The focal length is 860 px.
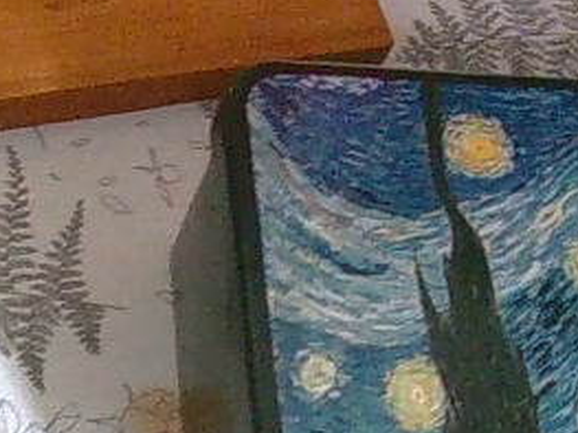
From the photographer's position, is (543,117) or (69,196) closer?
(543,117)

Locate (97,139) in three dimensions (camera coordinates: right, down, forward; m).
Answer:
(-0.061, -0.024, 0.276)

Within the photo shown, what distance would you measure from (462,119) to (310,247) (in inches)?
2.07

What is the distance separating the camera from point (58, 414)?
234mm

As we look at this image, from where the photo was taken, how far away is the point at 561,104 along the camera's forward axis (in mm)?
219

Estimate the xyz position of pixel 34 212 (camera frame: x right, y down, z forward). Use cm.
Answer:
(-7.8, -0.1, 25.9)

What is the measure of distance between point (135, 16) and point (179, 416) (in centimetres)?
12.8

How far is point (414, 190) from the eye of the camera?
0.641ft

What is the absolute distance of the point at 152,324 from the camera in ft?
0.833

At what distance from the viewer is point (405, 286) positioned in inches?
7.24

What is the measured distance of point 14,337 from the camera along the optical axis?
0.787ft

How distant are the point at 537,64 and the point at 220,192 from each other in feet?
0.646

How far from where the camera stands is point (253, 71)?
0.198 meters

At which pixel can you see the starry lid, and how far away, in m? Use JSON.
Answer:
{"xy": [554, 401], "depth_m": 0.182}

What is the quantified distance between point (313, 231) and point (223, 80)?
117 mm

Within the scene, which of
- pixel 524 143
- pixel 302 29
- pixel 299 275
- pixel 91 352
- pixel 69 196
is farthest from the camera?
pixel 302 29

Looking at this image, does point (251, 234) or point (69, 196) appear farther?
point (69, 196)

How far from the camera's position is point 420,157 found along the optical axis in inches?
7.87
